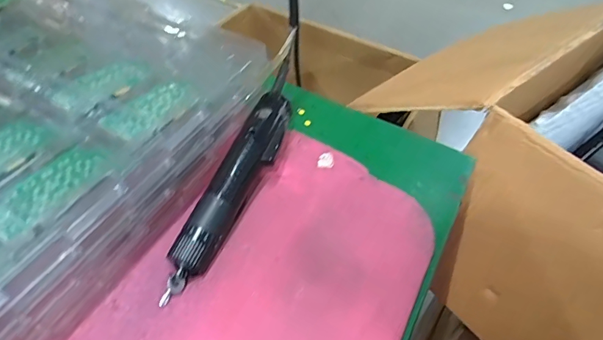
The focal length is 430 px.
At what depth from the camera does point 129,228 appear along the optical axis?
1.163 ft

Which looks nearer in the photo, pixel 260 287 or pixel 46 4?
pixel 260 287

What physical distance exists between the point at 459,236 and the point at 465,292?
0.072 metres

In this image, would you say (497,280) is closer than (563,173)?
No

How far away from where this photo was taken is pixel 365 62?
45.12 inches

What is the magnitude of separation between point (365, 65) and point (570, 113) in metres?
0.622

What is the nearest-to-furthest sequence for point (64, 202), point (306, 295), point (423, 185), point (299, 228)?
point (64, 202)
point (306, 295)
point (299, 228)
point (423, 185)

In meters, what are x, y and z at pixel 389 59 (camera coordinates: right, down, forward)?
(0.223, -0.280, 1.089)

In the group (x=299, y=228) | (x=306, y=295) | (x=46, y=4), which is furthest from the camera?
(x=46, y=4)

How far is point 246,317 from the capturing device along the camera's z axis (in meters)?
0.340

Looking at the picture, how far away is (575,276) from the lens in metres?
0.461

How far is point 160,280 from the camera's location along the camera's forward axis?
35.3 cm

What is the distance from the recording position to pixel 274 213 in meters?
0.408

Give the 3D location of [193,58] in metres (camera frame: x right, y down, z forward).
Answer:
(-0.112, -0.116, 0.445)

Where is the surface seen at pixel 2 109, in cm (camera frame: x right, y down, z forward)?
(-27.3, -5.6, 39.1)

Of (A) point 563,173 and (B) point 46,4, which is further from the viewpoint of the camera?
(B) point 46,4

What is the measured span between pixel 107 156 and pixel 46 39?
205mm

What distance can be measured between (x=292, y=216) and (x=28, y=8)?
1.334 feet

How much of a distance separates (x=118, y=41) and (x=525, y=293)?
54.3 centimetres

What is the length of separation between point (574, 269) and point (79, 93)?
1.762ft

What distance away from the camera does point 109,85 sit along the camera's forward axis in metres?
0.421

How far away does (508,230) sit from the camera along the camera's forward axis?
0.506 meters

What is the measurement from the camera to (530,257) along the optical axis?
0.493 meters
